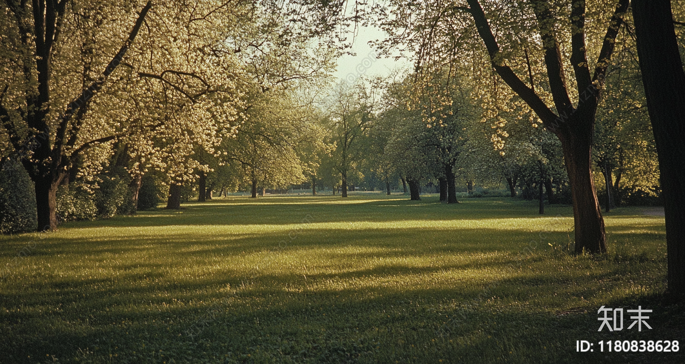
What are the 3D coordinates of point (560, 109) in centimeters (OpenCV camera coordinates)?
(605, -201, 1154)

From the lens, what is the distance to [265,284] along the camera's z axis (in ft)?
30.4

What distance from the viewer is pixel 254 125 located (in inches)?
1448

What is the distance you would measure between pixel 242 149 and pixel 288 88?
6.77m

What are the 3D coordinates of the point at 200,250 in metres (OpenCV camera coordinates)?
(-4.91, 2.36, 14.37)

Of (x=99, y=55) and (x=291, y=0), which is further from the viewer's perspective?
(x=99, y=55)

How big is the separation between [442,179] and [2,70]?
40681 mm

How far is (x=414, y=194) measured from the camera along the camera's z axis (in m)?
57.2

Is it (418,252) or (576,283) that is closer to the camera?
(576,283)

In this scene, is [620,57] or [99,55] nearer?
[620,57]

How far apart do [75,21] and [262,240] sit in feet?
42.5

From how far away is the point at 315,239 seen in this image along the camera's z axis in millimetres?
17125

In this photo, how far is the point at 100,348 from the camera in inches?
226

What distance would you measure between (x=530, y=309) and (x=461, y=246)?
7401mm

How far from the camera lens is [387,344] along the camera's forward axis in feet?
18.3

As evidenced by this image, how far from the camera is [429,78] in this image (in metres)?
14.3

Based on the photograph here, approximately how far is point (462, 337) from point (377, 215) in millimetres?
24847

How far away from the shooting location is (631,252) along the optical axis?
11906 mm

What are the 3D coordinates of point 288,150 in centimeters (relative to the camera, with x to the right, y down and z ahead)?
(-482, -281, 3694)

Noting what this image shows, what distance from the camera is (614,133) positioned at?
30641 millimetres

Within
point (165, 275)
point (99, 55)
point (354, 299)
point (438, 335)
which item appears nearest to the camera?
point (438, 335)

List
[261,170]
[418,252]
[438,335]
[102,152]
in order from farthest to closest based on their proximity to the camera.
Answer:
[261,170]
[102,152]
[418,252]
[438,335]

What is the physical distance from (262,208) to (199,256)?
3018 centimetres
